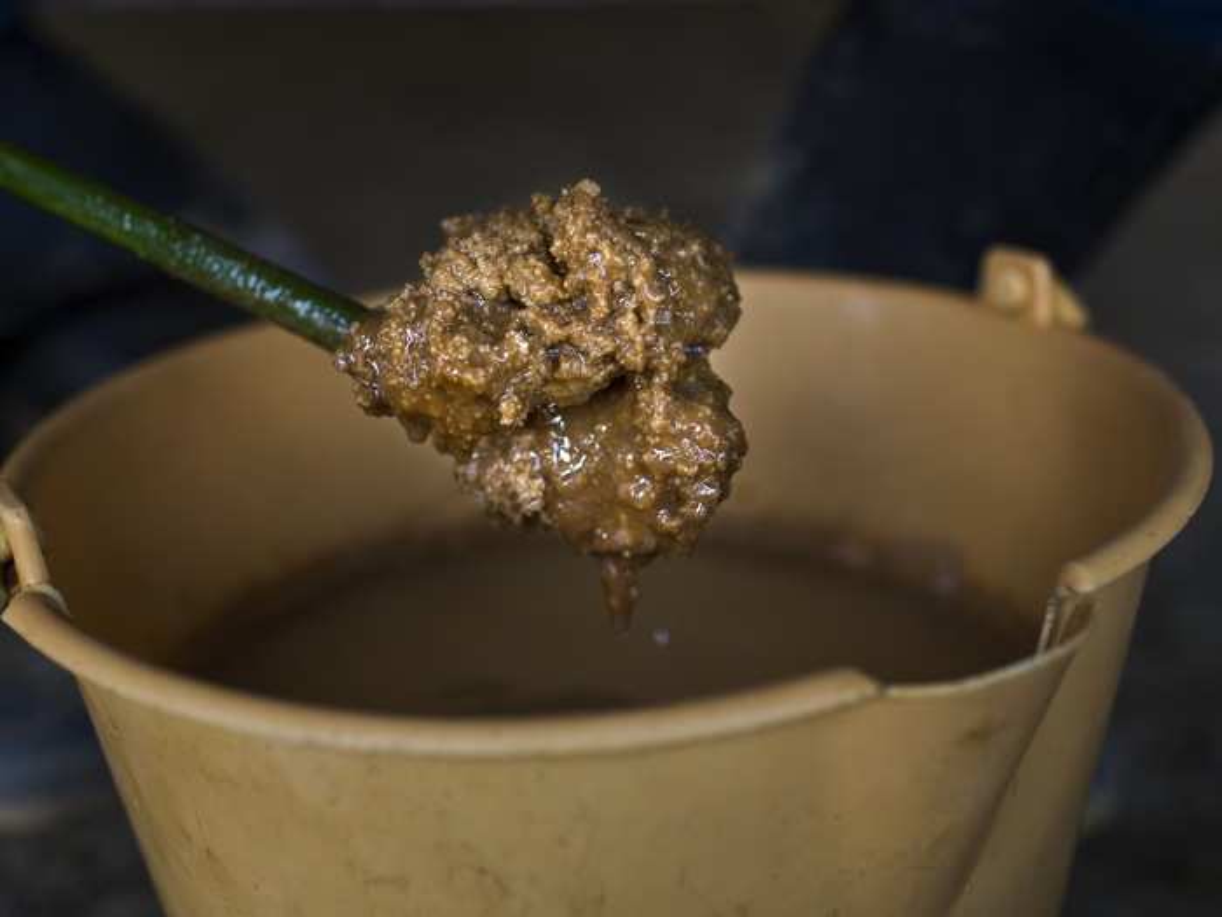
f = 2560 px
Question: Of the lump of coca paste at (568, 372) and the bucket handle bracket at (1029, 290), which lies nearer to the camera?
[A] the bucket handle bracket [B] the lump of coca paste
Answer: [B]

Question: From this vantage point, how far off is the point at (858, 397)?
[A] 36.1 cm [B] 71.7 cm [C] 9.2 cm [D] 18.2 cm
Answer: [B]

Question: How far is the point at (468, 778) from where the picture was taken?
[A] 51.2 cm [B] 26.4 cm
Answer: [A]

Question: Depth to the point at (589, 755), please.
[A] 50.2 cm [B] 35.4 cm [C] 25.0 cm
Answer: [A]

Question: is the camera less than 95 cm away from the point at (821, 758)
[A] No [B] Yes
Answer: [B]

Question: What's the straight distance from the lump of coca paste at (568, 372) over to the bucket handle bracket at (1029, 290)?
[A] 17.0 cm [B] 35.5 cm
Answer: [A]

